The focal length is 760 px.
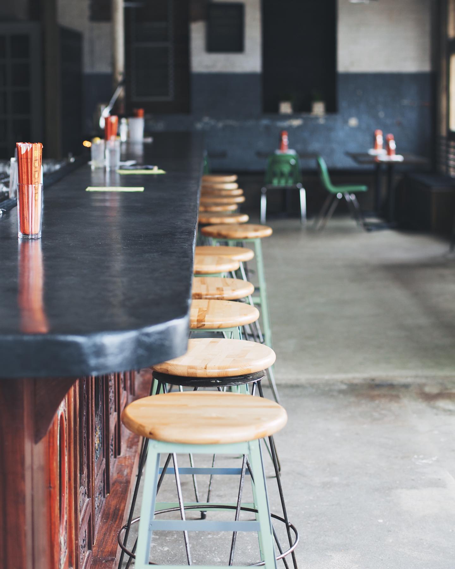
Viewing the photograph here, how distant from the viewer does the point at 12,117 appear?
361 inches

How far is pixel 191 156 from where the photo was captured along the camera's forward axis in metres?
4.86

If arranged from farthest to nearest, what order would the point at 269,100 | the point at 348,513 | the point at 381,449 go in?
the point at 269,100, the point at 381,449, the point at 348,513

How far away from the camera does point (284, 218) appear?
10.2 metres

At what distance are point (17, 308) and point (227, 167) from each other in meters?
10.6

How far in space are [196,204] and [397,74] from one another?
9.53 metres

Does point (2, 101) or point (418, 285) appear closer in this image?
point (418, 285)

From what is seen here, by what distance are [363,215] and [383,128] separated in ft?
6.48

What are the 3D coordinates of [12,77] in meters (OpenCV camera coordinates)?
(-2.55, -2.45, 9.02)

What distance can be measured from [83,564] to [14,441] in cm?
81

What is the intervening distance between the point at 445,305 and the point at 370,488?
2966 millimetres

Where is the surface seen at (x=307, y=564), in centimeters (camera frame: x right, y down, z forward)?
(23, 81, 221)

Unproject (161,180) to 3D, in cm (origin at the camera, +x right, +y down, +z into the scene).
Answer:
(-29, -46, 335)

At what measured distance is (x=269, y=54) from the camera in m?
11.4

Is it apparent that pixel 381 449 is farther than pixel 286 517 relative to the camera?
Yes

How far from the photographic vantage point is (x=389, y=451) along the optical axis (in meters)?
3.00

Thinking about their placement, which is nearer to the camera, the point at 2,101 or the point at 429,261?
the point at 429,261

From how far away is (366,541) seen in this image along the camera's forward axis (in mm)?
2332

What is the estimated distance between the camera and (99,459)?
229 centimetres

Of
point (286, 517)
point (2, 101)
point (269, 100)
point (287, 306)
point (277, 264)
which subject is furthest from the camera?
point (269, 100)

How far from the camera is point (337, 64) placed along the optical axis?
36.8ft

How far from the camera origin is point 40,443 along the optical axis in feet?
4.34

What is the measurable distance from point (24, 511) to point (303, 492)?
1.55 m
